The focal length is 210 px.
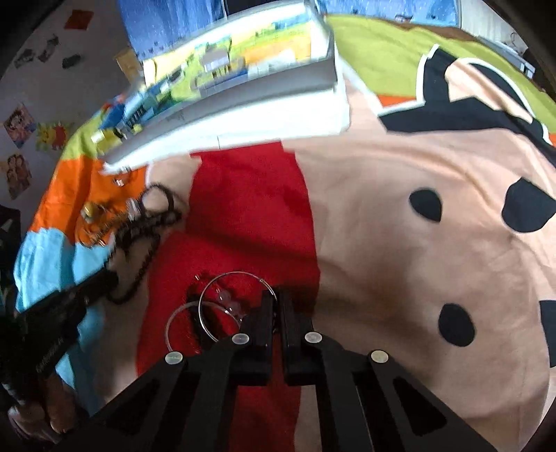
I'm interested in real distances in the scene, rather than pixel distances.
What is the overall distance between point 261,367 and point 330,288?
0.068 metres

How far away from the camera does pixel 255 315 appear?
3.59 inches

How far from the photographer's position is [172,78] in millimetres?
255

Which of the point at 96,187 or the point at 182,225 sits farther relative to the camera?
the point at 96,187

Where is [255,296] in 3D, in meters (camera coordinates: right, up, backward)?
(-0.011, -0.030, -0.116)

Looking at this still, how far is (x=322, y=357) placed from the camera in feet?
0.208

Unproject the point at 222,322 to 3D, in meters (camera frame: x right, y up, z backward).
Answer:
(-0.030, -0.046, -0.114)

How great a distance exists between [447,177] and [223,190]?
19.1cm

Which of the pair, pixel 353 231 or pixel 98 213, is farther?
pixel 98 213

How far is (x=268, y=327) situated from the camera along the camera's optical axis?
8.2 centimetres

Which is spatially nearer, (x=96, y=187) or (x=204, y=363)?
(x=204, y=363)

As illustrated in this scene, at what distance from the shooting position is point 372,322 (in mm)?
96

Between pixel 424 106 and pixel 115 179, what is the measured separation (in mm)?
400

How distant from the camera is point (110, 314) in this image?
0.133 meters

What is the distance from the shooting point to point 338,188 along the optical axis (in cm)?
14.8

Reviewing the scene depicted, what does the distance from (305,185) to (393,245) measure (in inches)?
3.16

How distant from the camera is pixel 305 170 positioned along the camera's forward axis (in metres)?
0.160
